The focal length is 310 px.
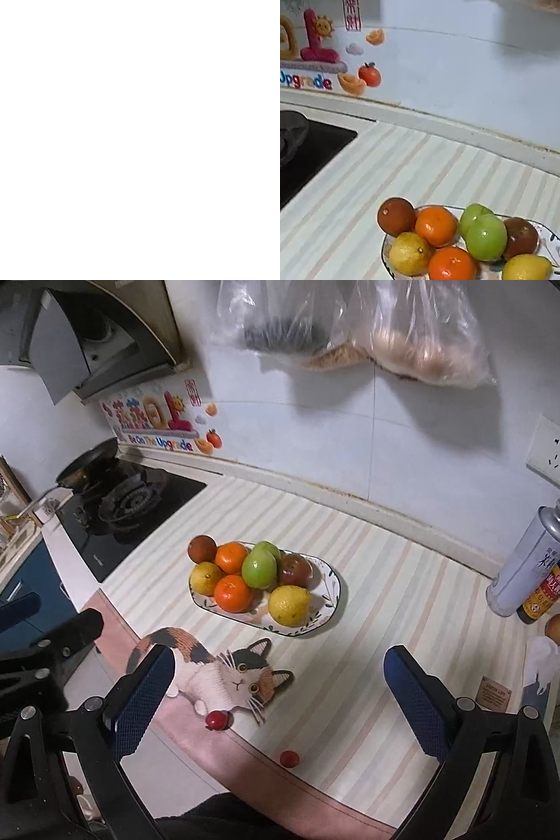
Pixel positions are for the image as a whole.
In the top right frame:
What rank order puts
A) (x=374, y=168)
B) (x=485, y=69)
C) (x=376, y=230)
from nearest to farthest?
(x=376, y=230), (x=485, y=69), (x=374, y=168)

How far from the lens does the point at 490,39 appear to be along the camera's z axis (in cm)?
51.2

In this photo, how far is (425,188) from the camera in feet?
1.827

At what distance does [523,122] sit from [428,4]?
0.914 ft

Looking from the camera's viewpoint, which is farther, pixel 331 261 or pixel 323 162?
pixel 323 162

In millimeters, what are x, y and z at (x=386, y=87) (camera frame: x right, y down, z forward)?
(-73, -118, 690)

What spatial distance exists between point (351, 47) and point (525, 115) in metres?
0.394

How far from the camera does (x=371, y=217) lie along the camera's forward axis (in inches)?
19.97

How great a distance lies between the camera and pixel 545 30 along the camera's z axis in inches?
17.84

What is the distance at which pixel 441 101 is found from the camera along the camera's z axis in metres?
0.640

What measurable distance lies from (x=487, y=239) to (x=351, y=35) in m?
0.509

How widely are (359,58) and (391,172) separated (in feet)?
0.893

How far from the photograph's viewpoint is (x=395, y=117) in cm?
70.9

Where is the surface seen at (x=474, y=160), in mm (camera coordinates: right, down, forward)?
(107, 39, 615)

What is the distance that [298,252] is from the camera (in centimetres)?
45.5

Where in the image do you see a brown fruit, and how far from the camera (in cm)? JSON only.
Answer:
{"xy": [396, 215], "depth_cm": 41.5}

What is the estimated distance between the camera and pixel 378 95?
28.20 inches

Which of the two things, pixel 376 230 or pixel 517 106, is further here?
pixel 517 106
